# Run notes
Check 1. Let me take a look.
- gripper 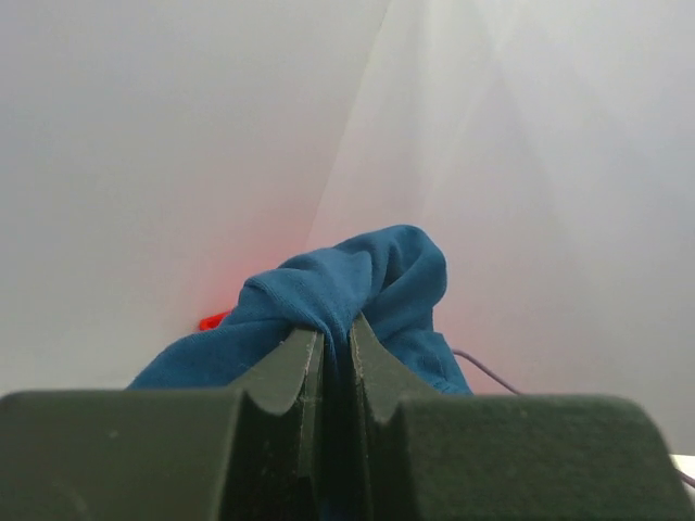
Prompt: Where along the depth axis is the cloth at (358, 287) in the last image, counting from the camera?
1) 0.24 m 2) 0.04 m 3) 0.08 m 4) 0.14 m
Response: 4

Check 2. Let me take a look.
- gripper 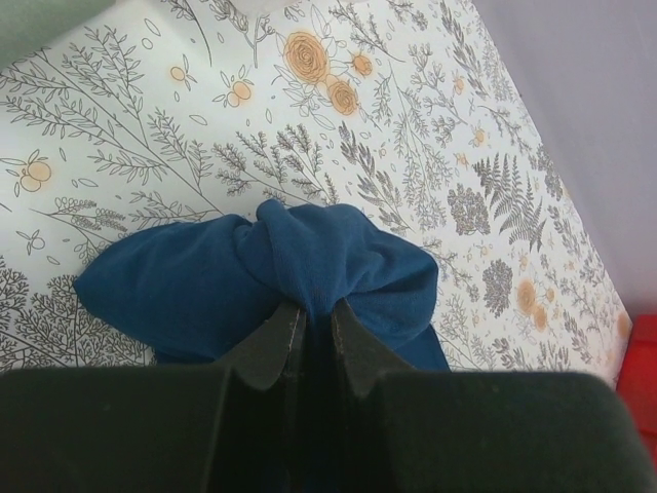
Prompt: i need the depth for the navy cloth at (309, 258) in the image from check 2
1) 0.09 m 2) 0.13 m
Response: 2

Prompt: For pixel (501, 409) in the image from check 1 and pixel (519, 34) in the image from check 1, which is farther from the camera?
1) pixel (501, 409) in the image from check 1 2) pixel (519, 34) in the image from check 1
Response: 2

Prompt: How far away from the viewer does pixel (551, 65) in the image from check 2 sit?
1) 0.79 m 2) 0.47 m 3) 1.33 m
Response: 2

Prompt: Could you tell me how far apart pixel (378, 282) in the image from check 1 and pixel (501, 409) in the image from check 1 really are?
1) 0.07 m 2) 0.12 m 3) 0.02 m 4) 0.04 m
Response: 2

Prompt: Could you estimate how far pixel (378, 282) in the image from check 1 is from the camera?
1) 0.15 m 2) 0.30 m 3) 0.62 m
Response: 1

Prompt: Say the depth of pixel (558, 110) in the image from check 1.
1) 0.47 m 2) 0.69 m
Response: 2

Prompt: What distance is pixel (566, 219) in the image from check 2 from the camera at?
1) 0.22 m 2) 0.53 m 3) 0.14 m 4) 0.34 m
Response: 2

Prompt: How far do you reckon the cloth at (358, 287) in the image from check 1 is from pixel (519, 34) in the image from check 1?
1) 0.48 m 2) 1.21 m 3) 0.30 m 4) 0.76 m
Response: 4

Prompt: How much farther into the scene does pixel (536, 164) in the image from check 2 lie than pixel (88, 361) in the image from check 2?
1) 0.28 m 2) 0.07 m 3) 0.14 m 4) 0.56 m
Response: 1

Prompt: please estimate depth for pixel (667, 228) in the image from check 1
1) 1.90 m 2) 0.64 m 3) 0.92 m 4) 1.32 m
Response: 2

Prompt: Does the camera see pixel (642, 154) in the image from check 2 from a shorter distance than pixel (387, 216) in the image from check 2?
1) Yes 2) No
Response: 2

